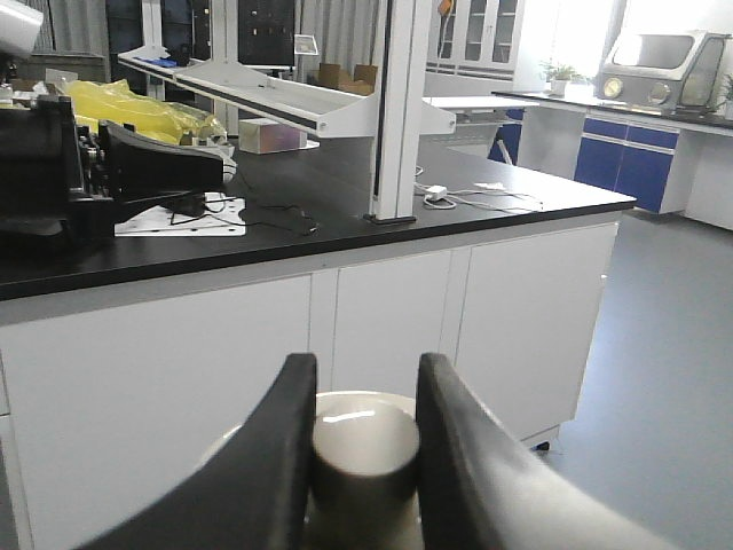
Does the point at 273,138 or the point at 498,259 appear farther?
the point at 273,138

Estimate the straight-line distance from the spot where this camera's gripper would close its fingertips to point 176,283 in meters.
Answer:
0.901

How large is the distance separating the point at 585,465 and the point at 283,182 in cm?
122.5

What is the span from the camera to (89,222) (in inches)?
12.27

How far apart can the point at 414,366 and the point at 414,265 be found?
26.2 cm

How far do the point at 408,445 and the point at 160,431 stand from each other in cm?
103.7

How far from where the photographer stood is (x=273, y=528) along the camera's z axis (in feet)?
0.203

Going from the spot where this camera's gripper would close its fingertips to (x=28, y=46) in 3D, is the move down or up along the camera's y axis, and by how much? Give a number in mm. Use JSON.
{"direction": "up", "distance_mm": 139}

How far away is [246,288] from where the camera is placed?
40.59 inches

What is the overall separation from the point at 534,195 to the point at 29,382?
3.972ft

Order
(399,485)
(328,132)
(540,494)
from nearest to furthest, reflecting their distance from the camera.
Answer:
(540,494)
(399,485)
(328,132)

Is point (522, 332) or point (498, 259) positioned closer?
point (498, 259)

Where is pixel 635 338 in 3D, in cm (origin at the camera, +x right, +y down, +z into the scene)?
(118.6, 36.6, 250.9)

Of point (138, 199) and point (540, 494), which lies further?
point (138, 199)

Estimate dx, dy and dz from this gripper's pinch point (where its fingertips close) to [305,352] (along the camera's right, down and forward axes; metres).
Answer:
(-0.125, 0.166, 1.026)

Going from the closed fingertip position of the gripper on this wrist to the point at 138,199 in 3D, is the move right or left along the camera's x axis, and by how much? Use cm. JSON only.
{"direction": "left", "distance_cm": 14.4}

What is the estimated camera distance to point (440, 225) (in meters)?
1.197

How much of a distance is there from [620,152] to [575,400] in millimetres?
3202

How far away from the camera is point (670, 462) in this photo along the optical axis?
175.1 centimetres

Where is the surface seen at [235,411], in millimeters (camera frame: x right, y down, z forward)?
(-259, 308, 1114)

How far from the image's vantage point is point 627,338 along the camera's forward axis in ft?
8.215

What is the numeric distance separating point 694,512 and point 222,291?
143.2 cm

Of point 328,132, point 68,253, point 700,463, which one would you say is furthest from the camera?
point 700,463

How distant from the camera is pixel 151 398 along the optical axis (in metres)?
1.010

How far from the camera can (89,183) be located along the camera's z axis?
32.9 centimetres

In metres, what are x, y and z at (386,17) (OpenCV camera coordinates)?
(0.038, -0.464, 1.099)

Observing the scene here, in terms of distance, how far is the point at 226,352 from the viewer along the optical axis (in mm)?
1056
